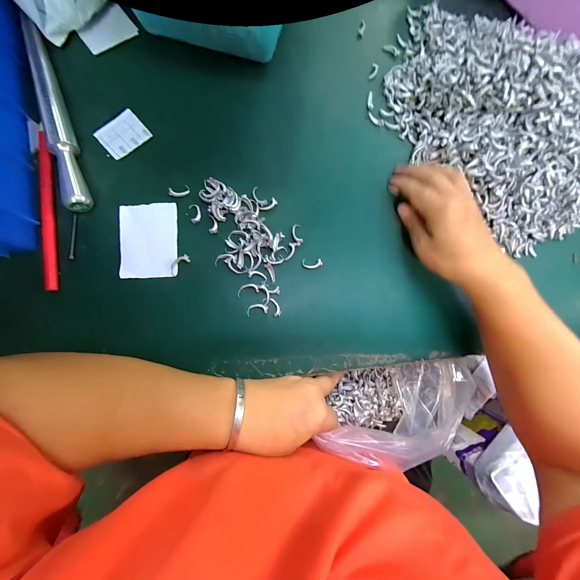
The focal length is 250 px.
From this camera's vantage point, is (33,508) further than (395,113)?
No

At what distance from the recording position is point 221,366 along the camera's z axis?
248 mm

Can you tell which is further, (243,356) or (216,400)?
(243,356)

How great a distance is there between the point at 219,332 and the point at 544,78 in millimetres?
422

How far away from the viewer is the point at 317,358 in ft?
0.85

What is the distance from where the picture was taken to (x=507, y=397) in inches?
9.26

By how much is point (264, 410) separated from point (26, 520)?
138 millimetres

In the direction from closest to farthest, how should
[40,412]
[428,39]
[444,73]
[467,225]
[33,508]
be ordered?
[33,508]
[40,412]
[467,225]
[444,73]
[428,39]

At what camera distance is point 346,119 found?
0.976 ft

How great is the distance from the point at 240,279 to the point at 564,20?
0.53 metres

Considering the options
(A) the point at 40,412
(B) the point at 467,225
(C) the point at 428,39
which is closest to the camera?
(A) the point at 40,412

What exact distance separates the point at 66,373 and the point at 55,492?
7.2 cm

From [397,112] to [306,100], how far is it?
0.367 feet

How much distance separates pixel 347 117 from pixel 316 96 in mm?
44

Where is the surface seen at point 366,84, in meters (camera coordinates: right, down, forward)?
(0.094, -0.253, 0.305)

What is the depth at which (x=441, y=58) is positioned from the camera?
0.29 metres

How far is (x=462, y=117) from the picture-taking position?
0.929 ft

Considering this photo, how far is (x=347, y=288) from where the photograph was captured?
266 millimetres

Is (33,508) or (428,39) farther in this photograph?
(428,39)

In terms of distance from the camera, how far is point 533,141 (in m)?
0.27

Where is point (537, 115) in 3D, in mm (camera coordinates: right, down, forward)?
(264, -185, 264)

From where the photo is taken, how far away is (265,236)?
26.0 cm

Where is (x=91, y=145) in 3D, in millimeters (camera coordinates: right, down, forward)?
(-199, -144, 248)
